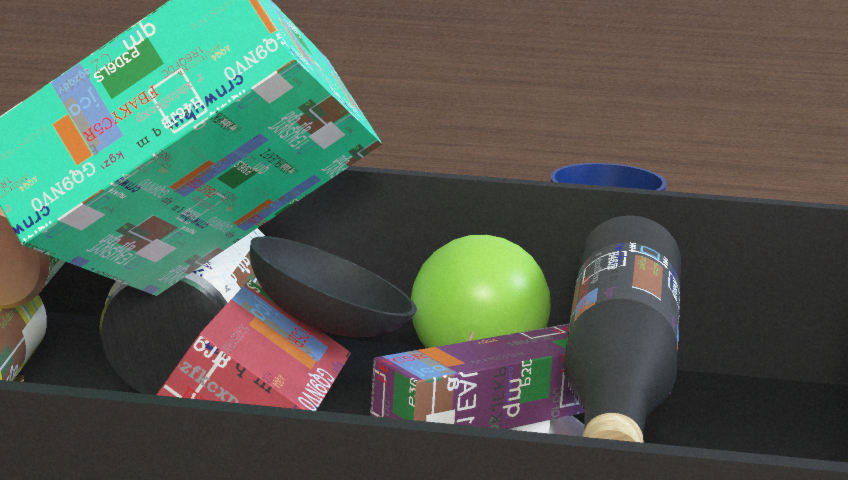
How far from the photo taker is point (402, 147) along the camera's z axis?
5.595ft

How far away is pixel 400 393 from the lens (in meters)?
1.014

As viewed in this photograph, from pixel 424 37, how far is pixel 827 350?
1.038 m

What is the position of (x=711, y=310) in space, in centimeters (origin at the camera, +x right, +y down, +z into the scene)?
(18.4, 4.5, 119.7)

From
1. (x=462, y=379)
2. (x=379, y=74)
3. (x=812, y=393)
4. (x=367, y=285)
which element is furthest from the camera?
(x=379, y=74)

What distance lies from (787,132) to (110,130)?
103.6 cm

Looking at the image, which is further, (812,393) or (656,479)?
(812,393)

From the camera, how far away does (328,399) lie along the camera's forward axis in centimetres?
114.7

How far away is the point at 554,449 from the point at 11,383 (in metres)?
0.251

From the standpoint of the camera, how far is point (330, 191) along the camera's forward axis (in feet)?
3.977

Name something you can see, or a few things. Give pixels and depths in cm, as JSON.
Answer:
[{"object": "box", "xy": [176, 141], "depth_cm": 89.7}]

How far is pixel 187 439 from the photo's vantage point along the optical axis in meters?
0.845

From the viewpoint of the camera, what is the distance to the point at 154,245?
1015 mm

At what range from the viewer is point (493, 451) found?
823 millimetres

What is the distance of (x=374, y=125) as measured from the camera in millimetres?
1775

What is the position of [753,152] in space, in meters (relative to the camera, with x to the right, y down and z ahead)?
(0.306, -0.081, 1.733)

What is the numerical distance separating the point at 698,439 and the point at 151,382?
0.329m

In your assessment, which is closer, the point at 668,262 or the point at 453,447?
the point at 453,447
